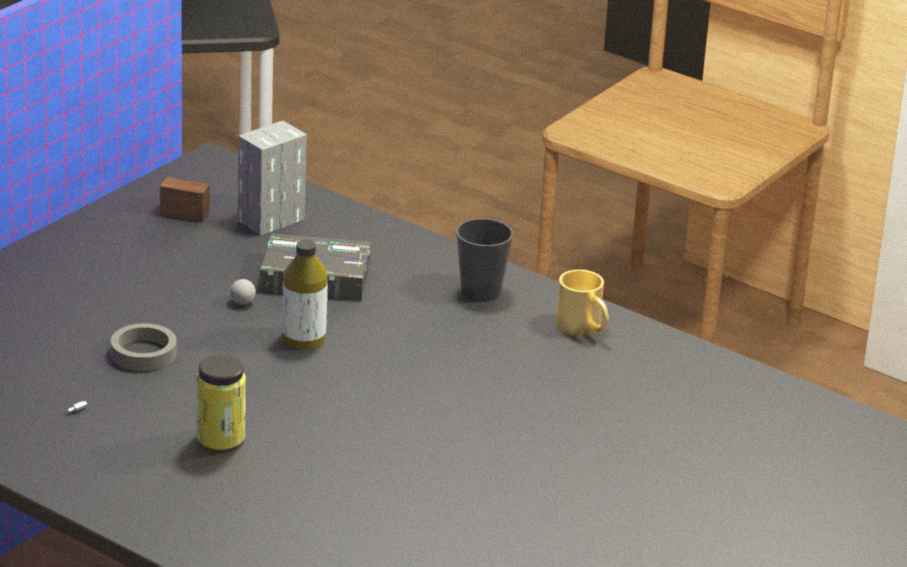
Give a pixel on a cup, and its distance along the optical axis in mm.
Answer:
(482, 257), 4208 mm

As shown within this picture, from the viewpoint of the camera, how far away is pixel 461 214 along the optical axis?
589.7 cm

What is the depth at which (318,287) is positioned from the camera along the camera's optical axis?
4064mm

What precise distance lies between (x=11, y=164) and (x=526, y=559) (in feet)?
4.058

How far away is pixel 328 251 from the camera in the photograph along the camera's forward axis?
4.295 m

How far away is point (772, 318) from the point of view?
5570mm

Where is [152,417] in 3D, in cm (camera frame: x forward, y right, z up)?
(392.6, -43.7, -19.5)

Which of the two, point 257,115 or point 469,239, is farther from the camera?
point 257,115

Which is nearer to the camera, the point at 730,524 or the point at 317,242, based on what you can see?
the point at 730,524

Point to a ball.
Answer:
(242, 292)

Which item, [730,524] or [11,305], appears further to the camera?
[11,305]

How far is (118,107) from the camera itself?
15.016ft

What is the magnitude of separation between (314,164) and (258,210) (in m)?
1.682

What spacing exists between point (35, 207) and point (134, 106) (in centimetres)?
26.3

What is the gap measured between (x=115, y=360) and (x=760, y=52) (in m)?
1.875

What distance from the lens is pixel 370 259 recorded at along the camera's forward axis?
4340 millimetres

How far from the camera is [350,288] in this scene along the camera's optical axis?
13.904 feet

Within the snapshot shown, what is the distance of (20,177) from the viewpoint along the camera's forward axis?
4.428 m

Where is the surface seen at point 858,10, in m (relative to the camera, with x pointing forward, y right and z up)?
(5.257, 0.788, 0.531)
